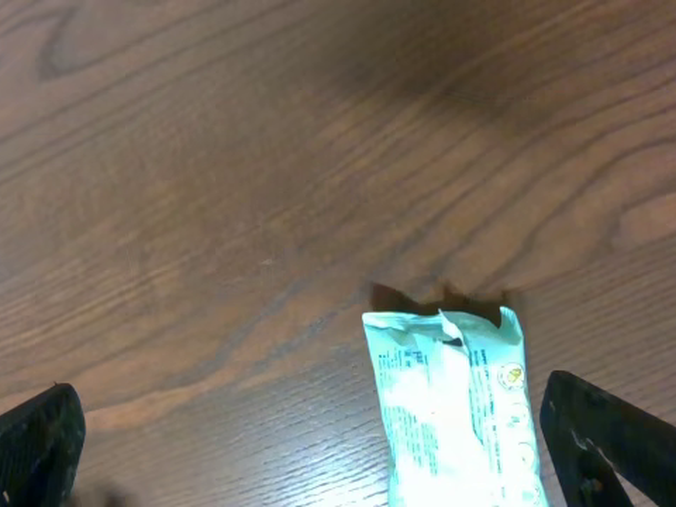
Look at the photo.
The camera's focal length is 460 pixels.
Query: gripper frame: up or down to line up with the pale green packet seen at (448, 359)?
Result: down
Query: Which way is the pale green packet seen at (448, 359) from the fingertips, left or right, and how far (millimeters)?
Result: 70 millimeters right
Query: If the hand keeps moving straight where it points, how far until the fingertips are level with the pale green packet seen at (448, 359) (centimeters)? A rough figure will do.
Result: 11 centimeters
